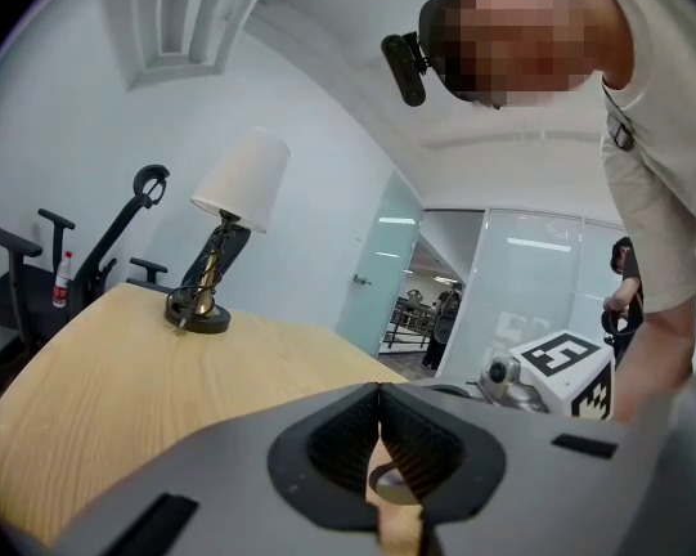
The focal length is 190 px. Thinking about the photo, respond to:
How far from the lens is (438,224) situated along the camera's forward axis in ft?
9.870

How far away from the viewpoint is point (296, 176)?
4.811ft

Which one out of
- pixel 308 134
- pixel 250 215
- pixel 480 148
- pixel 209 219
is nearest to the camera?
pixel 250 215

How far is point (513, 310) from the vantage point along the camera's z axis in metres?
1.484

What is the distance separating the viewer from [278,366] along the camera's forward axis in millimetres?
301

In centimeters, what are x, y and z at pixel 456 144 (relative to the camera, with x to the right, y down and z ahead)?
(151.9, -200.2, 230.0)

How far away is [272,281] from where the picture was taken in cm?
151.0

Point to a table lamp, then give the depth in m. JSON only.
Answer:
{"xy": [221, 240], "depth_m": 0.340}

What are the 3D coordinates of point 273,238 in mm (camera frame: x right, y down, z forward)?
(-571, -301, 1458)

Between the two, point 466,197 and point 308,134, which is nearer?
point 308,134

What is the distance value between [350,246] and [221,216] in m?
1.625

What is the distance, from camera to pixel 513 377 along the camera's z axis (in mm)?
113

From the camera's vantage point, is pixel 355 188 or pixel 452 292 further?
pixel 452 292

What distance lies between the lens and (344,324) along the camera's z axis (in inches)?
81.11

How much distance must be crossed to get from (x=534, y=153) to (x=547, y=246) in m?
1.287

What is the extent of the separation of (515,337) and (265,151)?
7.261 ft

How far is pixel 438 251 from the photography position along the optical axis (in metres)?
3.201

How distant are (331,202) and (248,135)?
1473 millimetres
